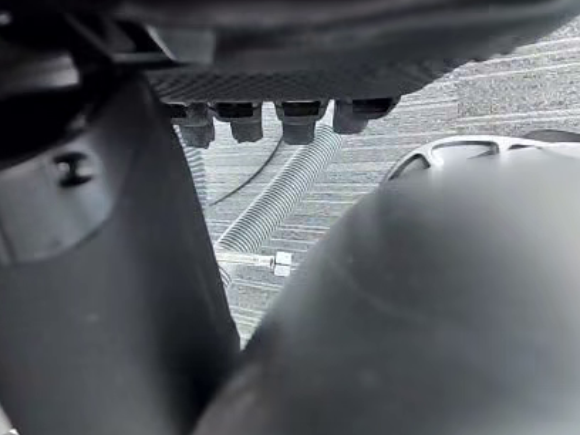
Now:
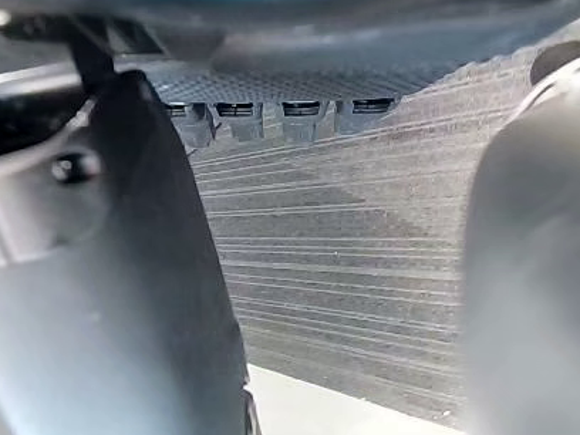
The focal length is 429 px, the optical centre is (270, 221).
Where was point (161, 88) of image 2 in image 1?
on the gripper
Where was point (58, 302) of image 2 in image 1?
moved
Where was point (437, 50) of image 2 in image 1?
on the gripper
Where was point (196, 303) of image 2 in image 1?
on the gripper
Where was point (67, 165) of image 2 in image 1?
on the gripper
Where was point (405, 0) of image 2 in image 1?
on the gripper
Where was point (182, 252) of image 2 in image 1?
on the gripper
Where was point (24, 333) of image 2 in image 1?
moved
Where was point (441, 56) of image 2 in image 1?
on the gripper
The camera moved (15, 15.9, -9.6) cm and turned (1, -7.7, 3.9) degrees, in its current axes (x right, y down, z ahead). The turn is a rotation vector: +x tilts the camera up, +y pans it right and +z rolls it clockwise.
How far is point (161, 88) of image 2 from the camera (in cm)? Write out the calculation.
In image 1: it moves with the camera, so can't triangulate
Depth by eye ≈ 8.0 cm
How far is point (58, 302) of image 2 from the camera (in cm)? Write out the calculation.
In image 1: it moved, so can't triangulate
Depth by eye ≈ 5.4 cm
